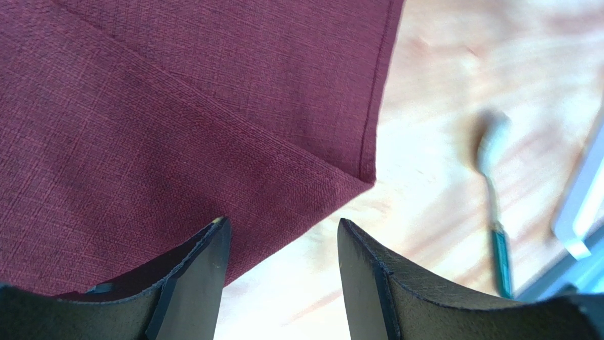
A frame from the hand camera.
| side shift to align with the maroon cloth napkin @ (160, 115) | Left 48 millimeters |
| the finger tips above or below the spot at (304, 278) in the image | Above |
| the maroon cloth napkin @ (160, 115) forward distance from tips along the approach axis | 22 millimeters |
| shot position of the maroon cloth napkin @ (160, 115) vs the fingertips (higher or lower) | Higher |
